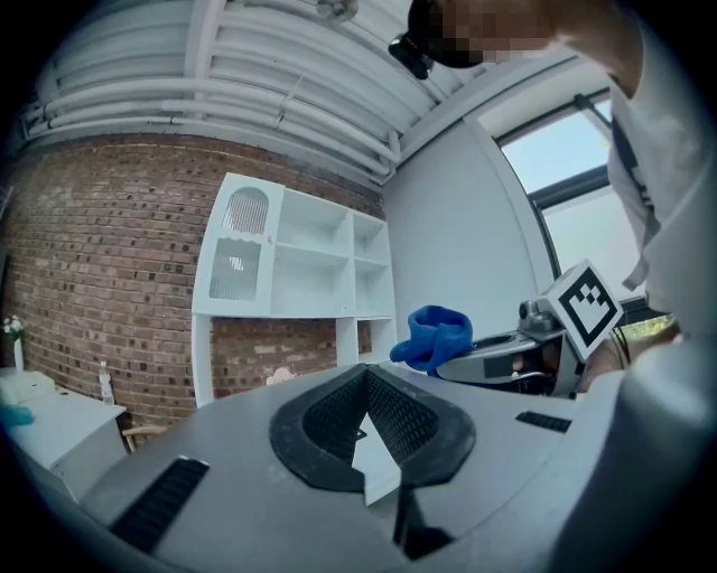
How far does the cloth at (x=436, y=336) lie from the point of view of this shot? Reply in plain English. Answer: 5.6 in.
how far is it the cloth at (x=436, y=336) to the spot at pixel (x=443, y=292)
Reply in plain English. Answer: That's roughly 42.3 in.
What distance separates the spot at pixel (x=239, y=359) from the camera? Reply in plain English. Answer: 29.0 in from the camera.
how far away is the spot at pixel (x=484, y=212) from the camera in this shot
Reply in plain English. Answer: 35.5 in or so.
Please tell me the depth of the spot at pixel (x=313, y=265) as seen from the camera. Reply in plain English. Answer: Looks like 38.7 in.
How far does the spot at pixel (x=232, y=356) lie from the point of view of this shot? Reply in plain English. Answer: 28.3 in or so.
